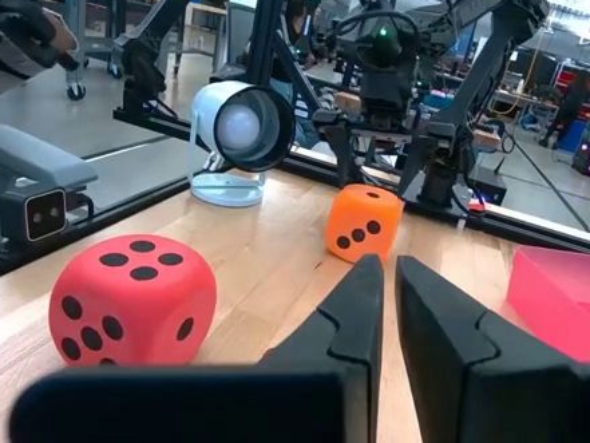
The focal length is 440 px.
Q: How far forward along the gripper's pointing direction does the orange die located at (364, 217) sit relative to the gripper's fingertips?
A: 15.0 in
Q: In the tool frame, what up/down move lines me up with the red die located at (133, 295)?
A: 3.6 in down
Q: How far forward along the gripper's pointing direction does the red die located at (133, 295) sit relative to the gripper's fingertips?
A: 5.3 in
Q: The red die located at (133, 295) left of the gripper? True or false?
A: true
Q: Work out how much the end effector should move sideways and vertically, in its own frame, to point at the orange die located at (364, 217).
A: 0.2 in right, 5.6 in down
